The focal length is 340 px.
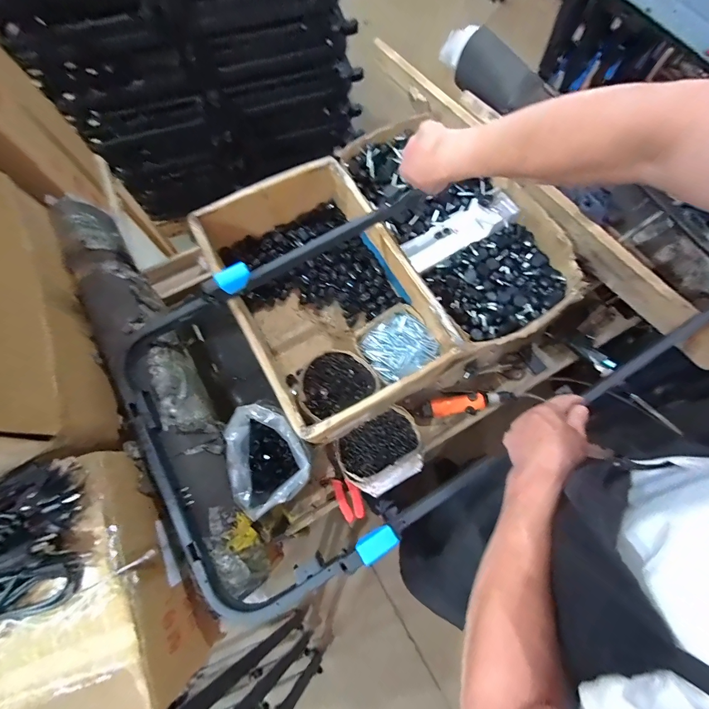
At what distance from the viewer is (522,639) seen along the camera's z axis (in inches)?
12.07

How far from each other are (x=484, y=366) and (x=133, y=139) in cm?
149.6

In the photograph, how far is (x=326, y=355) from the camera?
71.8 centimetres

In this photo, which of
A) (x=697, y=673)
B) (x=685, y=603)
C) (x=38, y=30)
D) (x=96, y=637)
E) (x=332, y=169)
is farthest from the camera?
(x=38, y=30)

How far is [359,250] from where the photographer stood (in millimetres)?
805

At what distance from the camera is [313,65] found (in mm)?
1156

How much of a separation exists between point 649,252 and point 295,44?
1208mm

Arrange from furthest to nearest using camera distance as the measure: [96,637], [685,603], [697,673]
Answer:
1. [96,637]
2. [685,603]
3. [697,673]

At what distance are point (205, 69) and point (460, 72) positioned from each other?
0.784 meters

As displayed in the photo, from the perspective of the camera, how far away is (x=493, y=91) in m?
0.880

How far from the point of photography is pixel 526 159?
14.78 inches

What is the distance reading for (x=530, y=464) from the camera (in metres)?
0.411

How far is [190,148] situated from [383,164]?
868 mm

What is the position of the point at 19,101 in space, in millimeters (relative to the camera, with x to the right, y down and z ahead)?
(-693, -524, 694)

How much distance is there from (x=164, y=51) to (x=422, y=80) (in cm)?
75.2

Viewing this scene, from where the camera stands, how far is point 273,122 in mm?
1277

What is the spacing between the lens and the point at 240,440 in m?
0.591

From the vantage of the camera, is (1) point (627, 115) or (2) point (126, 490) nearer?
(1) point (627, 115)

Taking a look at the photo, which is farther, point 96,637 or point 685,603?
point 96,637

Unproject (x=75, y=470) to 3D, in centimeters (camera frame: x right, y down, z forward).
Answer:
(-38.3, 15.9, 46.1)

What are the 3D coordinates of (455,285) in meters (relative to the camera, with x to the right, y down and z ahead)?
(0.227, -0.156, 0.759)

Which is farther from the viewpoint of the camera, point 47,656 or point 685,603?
point 47,656

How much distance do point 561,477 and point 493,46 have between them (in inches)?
39.81
